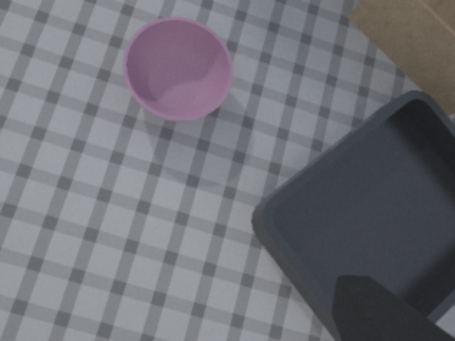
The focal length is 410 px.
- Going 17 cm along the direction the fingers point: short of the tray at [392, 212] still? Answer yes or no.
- Yes.
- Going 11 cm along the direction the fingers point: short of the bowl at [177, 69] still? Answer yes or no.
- Yes.
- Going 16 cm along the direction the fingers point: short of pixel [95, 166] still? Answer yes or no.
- Yes.
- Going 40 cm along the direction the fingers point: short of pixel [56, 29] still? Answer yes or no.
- No.
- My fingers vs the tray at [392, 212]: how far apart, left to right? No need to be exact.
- Right by 0.19 m.
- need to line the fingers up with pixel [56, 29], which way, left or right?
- Left.
